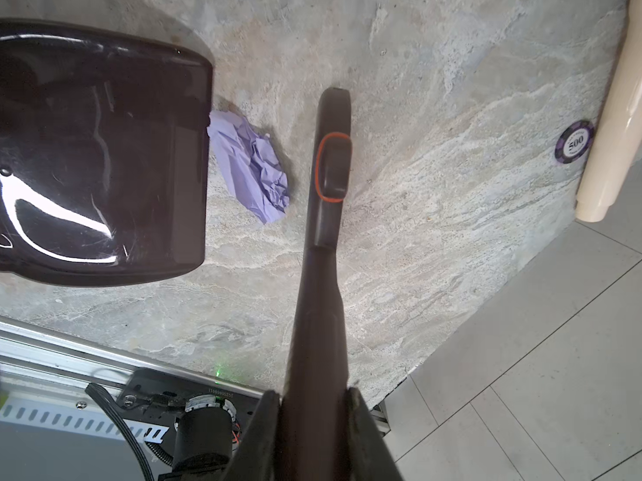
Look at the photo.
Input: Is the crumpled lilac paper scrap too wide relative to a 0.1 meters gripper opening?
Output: no
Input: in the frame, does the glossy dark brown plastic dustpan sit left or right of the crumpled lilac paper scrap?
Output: left
